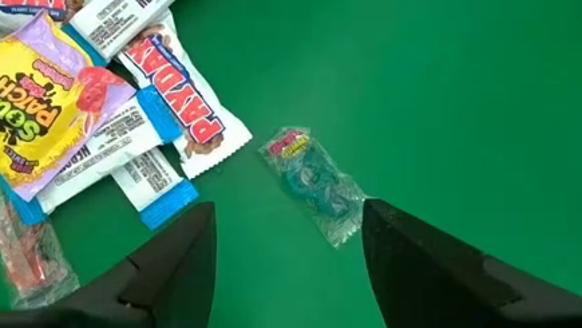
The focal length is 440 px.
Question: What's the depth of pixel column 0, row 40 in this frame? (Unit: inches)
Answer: ~8.3 inches

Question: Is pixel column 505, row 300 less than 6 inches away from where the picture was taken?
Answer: Yep

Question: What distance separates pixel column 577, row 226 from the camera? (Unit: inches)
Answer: ~11.9 inches

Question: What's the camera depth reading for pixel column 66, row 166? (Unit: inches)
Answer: ~8.6 inches

